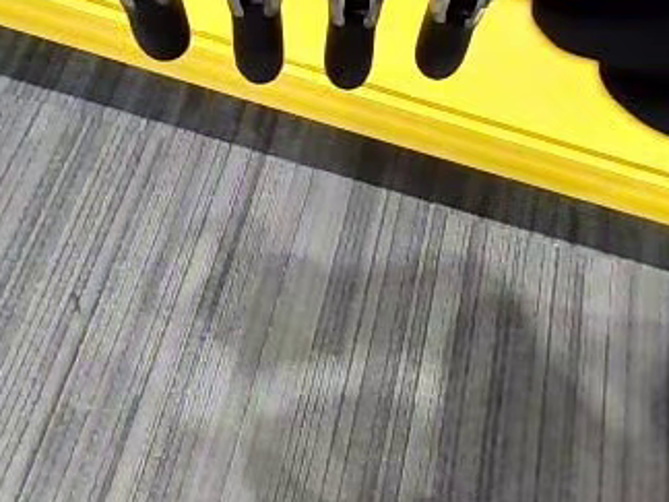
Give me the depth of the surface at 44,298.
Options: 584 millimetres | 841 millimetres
584 millimetres

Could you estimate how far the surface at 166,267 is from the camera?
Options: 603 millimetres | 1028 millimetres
603 millimetres

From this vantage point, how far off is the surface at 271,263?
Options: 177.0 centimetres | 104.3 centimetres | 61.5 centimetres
61.5 centimetres

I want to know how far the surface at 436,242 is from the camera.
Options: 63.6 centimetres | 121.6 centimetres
63.6 centimetres

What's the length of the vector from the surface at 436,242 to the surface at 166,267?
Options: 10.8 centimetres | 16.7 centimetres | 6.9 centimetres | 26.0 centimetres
26.0 centimetres

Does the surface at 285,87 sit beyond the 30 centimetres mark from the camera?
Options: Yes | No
Yes

